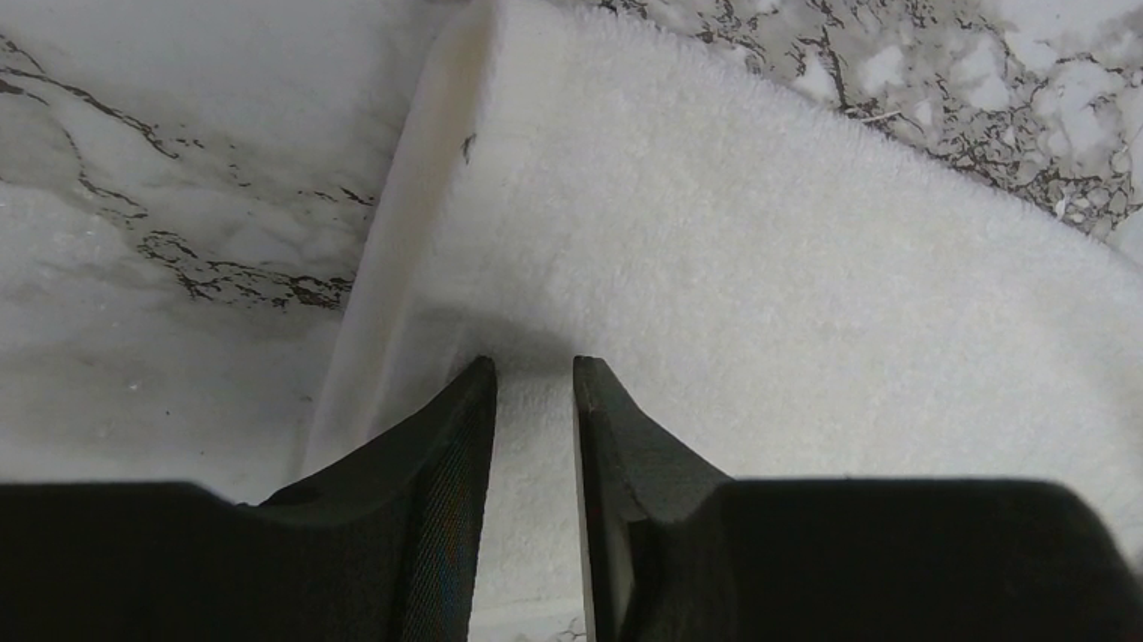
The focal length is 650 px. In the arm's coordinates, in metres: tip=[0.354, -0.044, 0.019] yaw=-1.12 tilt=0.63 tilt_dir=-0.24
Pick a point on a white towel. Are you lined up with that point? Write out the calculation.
White towel: at (844, 314)
Spot straight below the gripper: (523, 358)
Gap right in the image ≈ 0.100 m
Gap up in the image ≈ -0.006 m (as if seen from straight overhead; perspective puts the point's pixel above the landing spot)
Image right, in the arm's axes = (cos(yaw), sin(yaw)) = (cos(-1.12), sin(-1.12)) = (0.436, -0.900)
Image up, in the arm's axes = (-sin(yaw), cos(yaw)) = (0.900, 0.436)
Move = gap right × image right + gap up × image up = 0.100 × (0.436, -0.900) + (-0.006) × (0.900, 0.436) = (0.038, -0.093) m
Goal = tip + move = (0.354, -0.044) + (0.038, -0.093) = (0.392, -0.137) m
Distance to move = √(0.038² + (-0.093)²) = 0.100 m
Lined up (within 0.02 m)? 0.100 ≥ 0.02, so no
